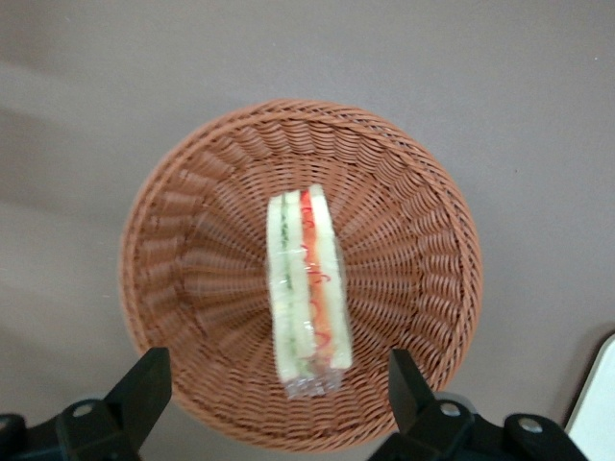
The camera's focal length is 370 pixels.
the spot at pixel (459,300) range from camera: 29.5 cm
range to the spot at pixel (294,95): 33.0 cm
basket visible: yes
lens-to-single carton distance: not in view
